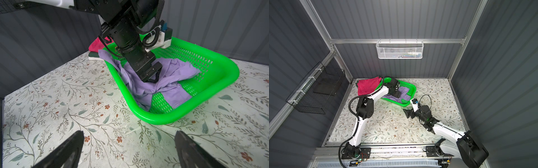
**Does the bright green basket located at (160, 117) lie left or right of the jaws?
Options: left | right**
right

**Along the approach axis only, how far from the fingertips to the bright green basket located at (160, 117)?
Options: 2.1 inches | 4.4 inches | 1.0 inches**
2.1 inches

